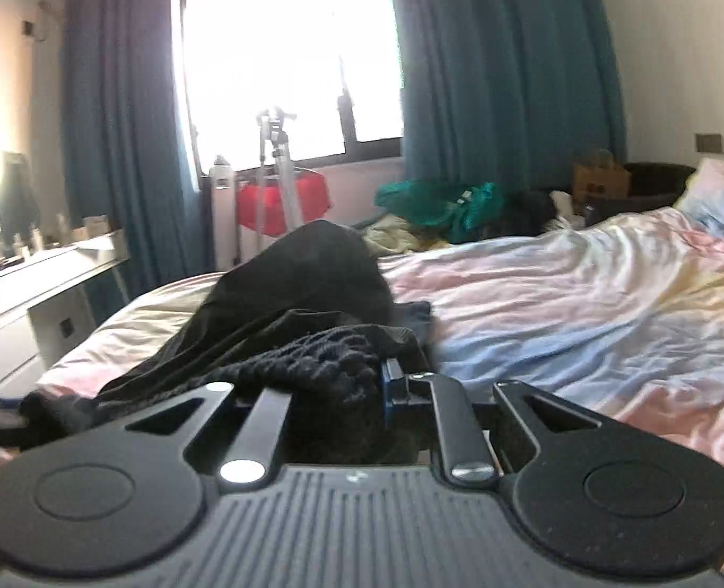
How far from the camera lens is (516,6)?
1502 mm

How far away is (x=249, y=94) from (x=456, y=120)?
1.130 metres

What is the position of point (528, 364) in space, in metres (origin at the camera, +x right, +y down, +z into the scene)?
(0.179, 0.078, 0.399)

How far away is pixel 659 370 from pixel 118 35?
259.7 cm

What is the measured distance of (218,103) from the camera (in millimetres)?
1925

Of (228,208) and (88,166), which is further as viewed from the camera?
(88,166)

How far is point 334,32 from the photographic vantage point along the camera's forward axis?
178.8 centimetres

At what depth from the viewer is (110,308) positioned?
6.412 feet

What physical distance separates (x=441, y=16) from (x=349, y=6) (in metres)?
0.551

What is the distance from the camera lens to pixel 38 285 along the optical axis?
1176 mm

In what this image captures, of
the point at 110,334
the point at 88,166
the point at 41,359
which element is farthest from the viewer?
the point at 88,166

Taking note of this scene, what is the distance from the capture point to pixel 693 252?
0.601 meters

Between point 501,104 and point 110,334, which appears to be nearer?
point 110,334

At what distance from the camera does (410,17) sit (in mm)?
1567

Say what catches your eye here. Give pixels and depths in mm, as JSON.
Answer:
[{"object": "bed", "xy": [592, 307], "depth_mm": 505}]

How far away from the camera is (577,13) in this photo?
1.474m

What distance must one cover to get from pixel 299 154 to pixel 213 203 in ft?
3.054

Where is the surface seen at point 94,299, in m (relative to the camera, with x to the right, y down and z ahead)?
(-1.567, 0.057, 1.940)
